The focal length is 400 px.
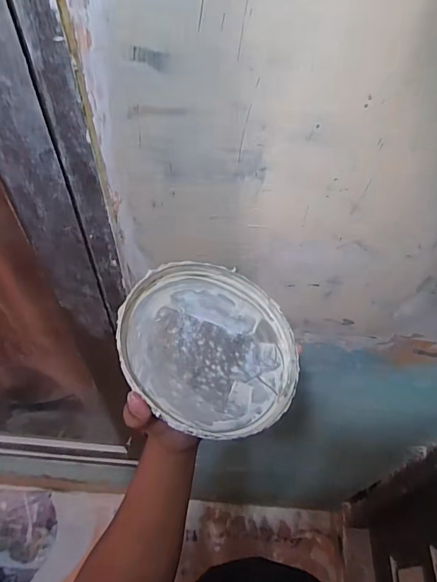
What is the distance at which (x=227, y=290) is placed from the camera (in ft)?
1.240

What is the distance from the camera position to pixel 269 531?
1.370m

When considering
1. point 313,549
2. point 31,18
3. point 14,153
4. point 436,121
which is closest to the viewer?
point 31,18

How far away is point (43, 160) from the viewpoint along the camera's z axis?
1.267 ft

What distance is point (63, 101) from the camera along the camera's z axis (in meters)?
0.332

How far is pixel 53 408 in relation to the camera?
1564 millimetres

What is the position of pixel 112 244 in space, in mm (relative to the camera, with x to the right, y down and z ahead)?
(-120, -53, 460)

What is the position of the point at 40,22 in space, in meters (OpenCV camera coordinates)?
(-0.126, -0.191, 0.288)

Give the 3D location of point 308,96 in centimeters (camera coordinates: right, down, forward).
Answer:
(6.9, -14.9, 31.0)

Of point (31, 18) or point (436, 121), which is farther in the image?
point (436, 121)

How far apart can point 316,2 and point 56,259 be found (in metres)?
0.386

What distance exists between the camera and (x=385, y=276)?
1.509 ft

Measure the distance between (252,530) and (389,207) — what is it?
1330 millimetres

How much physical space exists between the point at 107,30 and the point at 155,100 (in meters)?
0.057

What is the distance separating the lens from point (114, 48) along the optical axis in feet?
0.968

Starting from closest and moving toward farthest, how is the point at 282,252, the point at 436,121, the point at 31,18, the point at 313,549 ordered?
the point at 31,18 → the point at 436,121 → the point at 282,252 → the point at 313,549

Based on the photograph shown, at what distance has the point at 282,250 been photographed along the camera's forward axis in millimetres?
443

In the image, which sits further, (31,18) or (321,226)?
(321,226)

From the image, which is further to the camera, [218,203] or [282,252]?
[282,252]

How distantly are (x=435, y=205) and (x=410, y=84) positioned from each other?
0.415 ft

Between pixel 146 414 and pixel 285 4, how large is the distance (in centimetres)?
29.1

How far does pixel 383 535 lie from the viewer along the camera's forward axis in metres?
1.240

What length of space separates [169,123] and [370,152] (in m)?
0.172
